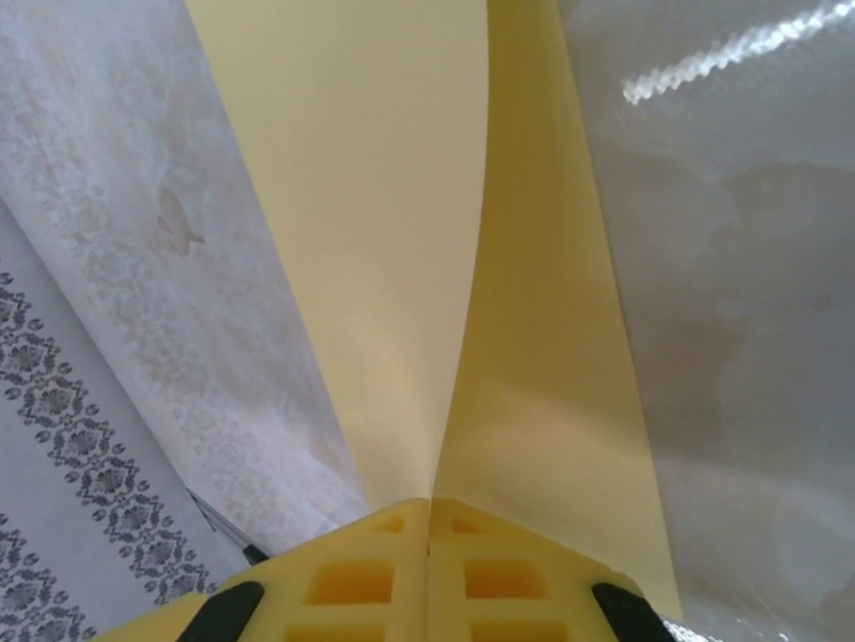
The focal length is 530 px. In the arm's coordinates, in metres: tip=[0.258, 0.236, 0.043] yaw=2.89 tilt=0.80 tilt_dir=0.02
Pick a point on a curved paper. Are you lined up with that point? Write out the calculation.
Curved paper: at (354, 100)
Spot straight below the gripper: (541, 423)
Error right in the picture ≈ -0.051 m
Error up in the picture ≈ 0.057 m
Picture right, in the arm's axes = (cos(yaw), sin(yaw)) = (cos(2.89), sin(2.89)) = (-0.969, 0.249)
Picture up, in the arm's axes = (-sin(yaw), cos(yaw)) = (-0.249, -0.969)
Move = error right * picture right + error up * picture up = -0.051 * (-0.969, 0.249) + 0.057 * (-0.249, -0.969) = (0.035, -0.068) m
Goal = tip + move = (0.258, 0.236) + (0.035, -0.068) = (0.293, 0.168) m
Length of the move = sqrt(0.035^2 + (-0.068)^2) = 0.076 m
Lined up (within 0.02 m)? 0.076 >= 0.02, so no
